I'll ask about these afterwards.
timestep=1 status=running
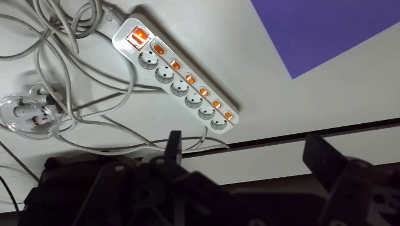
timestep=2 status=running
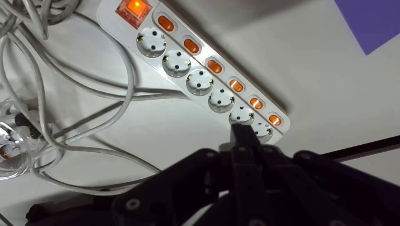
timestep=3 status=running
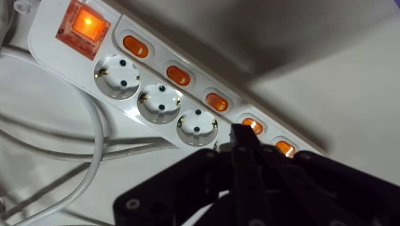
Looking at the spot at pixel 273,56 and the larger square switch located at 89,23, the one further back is the spot at pixel 273,56.
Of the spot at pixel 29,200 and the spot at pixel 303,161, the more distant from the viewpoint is the spot at pixel 29,200.
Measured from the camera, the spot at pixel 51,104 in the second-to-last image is 38.8 centimetres away.
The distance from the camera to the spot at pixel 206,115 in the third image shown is 22.6 centimetres.
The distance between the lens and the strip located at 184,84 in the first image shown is 49.2 centimetres.
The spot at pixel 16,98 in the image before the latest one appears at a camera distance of 35.3 centimetres.
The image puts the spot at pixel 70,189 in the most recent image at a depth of 29.1 centimetres.
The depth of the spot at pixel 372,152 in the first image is 64.6 centimetres.
